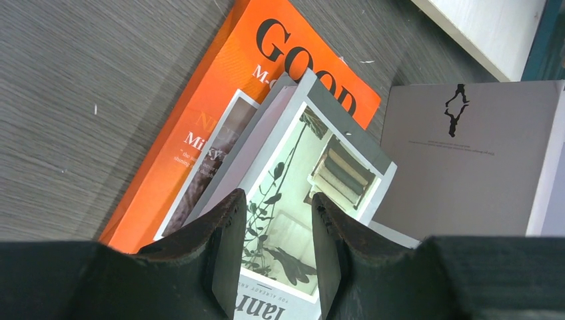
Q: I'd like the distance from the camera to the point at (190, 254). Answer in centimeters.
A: 6.7 cm
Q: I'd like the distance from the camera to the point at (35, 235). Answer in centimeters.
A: 20.1 cm
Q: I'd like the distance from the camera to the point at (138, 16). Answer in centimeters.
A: 21.0 cm
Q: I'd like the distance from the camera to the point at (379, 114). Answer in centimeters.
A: 37.9 cm
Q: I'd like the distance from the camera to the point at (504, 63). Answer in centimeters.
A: 41.4 cm
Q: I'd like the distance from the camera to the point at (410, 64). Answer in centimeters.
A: 39.6 cm
